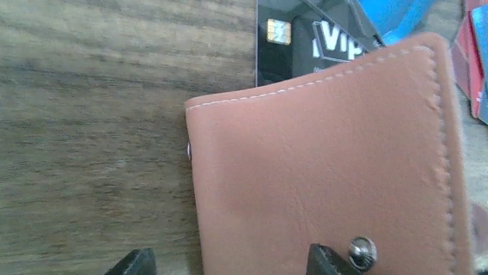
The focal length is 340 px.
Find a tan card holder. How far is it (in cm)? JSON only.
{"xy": [340, 154], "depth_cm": 9.0}
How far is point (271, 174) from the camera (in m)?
0.099
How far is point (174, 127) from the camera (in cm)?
11.4
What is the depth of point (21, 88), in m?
0.094
